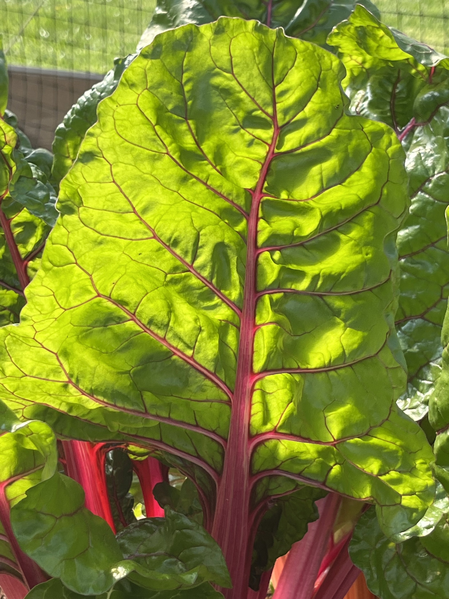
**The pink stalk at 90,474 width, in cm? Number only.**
2.1

